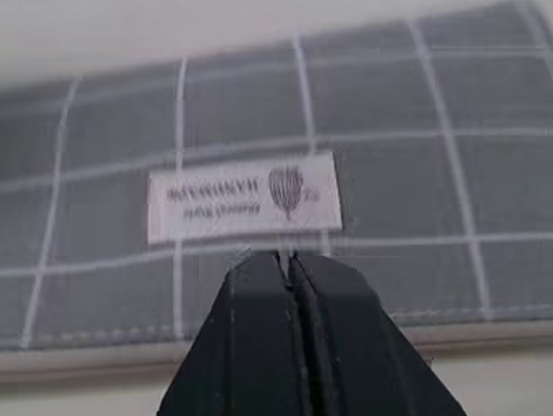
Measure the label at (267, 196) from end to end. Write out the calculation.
Physical size ≈ 5.5 cm
Opposite edges: (148, 205), (338, 191)
Size in the image = √((338 - 148)² + (205 - 191)²) = 191 px
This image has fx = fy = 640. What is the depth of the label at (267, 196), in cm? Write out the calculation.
Depth = focal length · physical size / size in the image = 640 · 5.5 / 191 = 18.4 cm
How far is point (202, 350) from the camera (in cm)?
7.3
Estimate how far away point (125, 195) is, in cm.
19.3
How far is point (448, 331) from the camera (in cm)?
15.8
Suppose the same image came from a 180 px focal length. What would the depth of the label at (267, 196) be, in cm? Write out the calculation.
Depth = focal length · physical size / size in the image = 180 · 5.5 / 191 = 5.2 cm
